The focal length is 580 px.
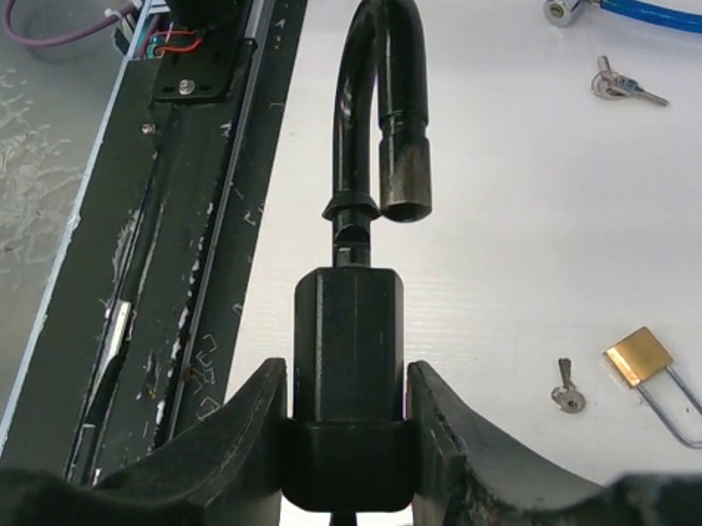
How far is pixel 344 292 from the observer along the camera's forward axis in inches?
4.62

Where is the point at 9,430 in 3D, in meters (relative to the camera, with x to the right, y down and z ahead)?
(-0.250, 0.123, 0.411)

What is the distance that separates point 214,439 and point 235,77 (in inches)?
18.37

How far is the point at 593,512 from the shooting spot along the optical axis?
4.0 cm

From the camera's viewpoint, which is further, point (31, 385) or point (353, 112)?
point (31, 385)

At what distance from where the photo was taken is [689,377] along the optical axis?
335mm

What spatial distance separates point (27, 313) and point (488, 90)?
401 mm

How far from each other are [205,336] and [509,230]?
235mm

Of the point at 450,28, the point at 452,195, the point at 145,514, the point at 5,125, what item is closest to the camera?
the point at 145,514

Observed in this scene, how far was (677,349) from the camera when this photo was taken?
1.126ft

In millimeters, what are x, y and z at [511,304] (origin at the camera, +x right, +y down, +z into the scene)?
(105, 27, 377)

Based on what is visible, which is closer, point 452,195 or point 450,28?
point 452,195

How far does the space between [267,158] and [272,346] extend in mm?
164

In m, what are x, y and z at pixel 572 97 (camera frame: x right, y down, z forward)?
(0.164, -0.122, 0.434)

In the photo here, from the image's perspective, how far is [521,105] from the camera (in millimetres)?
441

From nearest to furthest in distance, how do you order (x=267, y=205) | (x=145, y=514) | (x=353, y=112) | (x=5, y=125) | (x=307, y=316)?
(x=145, y=514) → (x=307, y=316) → (x=353, y=112) → (x=267, y=205) → (x=5, y=125)

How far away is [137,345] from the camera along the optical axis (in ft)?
1.386

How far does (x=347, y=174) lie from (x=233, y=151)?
0.373 metres

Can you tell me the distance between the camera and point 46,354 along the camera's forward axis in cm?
43.2

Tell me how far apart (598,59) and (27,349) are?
19.18 inches

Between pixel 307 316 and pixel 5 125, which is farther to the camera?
pixel 5 125

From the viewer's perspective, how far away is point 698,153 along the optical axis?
0.394 meters

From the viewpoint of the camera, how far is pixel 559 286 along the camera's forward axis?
1.232ft
